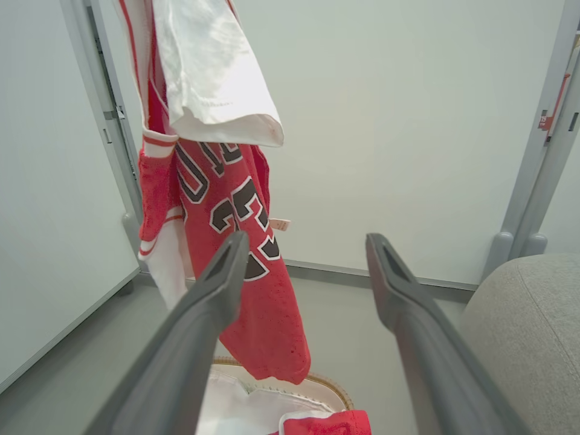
How far away does the surface at [382, 208] sit from the point where this was shot? A rough figure will do. Tell me briefly.

Its depth is about 28 inches.

How far is the surface at [30, 280] from where the picture was taken? A rough figure will do. Tell me briefly.

Maybe 23 inches.

Report the depth value at the surface at [335, 179]. A rough figure will do. Tell me briefly.

About 28 inches from the camera.

What depth would a depth sensor at the camera report for the surface at [8, 359]? A rough figure will do. Tell me briefly.

It's roughly 21 inches from the lens.

Which is at less depth: the surface at [380, 66] or the surface at [416, 220]? Tell me briefly.

The closer one is the surface at [380, 66].

